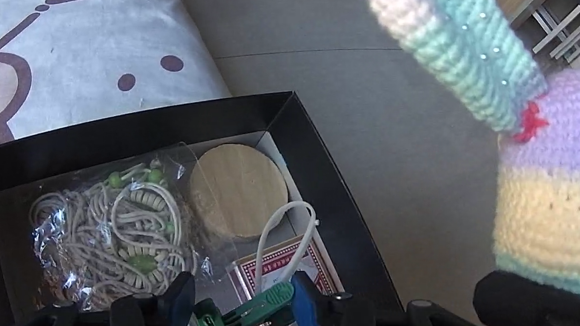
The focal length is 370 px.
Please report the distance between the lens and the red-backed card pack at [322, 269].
23.0 cm from the camera.
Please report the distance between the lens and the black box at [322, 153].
21.4 cm from the camera.
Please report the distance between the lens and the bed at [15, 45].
24.5 cm from the camera.
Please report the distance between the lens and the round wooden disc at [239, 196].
23.5 cm from the camera.
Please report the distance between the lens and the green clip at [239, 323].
14.0 cm from the camera.
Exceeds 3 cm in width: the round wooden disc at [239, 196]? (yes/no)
yes
